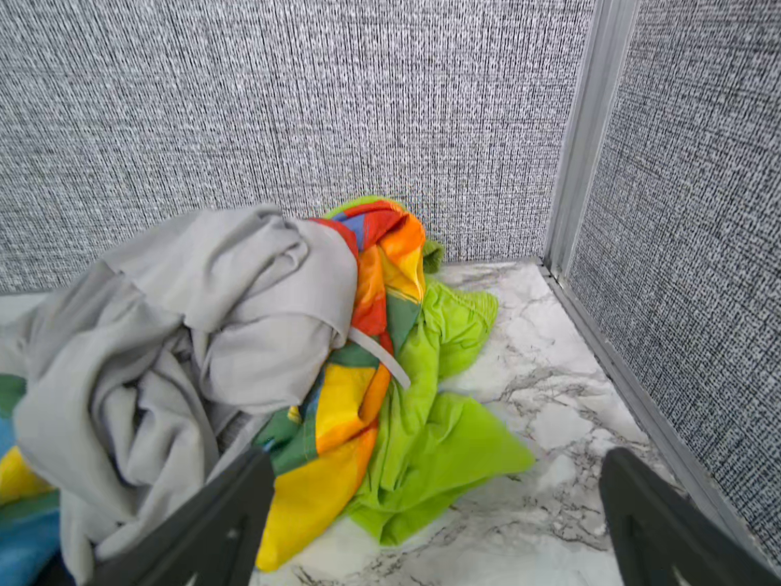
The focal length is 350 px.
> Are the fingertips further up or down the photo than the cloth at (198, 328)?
down
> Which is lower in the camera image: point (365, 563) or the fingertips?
point (365, 563)
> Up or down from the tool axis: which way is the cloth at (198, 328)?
down
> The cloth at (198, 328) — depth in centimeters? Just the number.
22.2
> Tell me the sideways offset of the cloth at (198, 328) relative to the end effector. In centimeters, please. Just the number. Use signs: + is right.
-15.1
